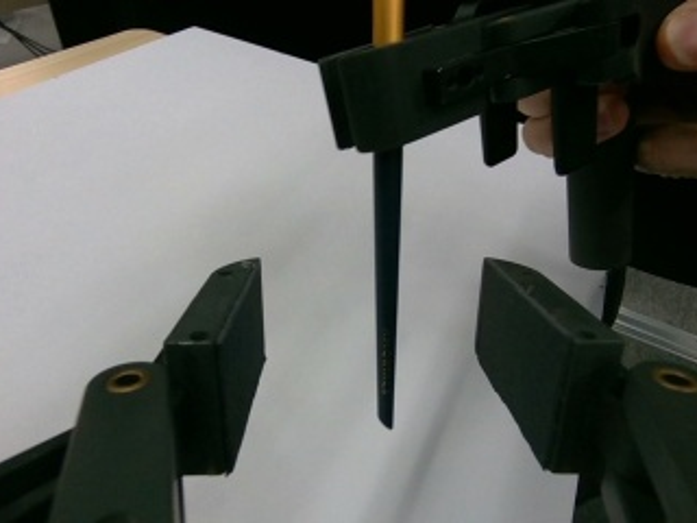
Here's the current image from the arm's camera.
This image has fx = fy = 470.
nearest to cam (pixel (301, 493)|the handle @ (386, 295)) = The handle @ (386, 295)
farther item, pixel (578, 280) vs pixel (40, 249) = Pixel (578, 280)
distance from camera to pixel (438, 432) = 0.226 m
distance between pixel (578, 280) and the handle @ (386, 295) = 0.227 m
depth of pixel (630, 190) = 0.182 m
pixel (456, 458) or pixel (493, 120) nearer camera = Pixel (493, 120)
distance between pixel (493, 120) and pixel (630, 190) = 0.066 m
